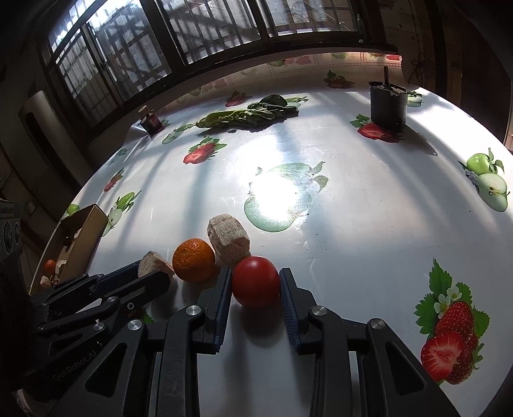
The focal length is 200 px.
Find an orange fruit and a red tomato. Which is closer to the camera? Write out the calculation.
Orange fruit: at (193, 258), depth ≈ 13.2 cm
Red tomato: at (255, 281), depth ≈ 10.6 cm
Depths: 10.6 < 13.2
Closer to the camera: red tomato
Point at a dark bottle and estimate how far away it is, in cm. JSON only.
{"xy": [150, 122], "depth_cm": 50.0}
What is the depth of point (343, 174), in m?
0.173
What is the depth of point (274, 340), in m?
0.104
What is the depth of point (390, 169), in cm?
15.9
